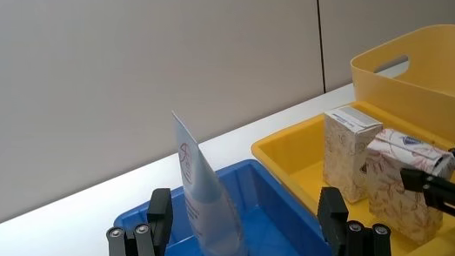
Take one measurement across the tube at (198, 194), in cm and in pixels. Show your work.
True span ≈ 3.3 cm
Opposite edges: (185, 200), (222, 184)
Apparent span = √((222 − 185)² + (200 − 184)²) = 40 px
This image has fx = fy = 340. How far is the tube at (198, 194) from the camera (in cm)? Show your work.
Depth = focal length × true span / apparent span = 340 × 3.3 / 40 = 28.1 cm
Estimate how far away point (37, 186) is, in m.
0.494
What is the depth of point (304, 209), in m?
0.317
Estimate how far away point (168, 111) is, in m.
0.526
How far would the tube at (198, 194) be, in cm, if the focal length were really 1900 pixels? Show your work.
Depth = focal length × true span / apparent span = 1900 × 3.3 / 40 = 156.8 cm
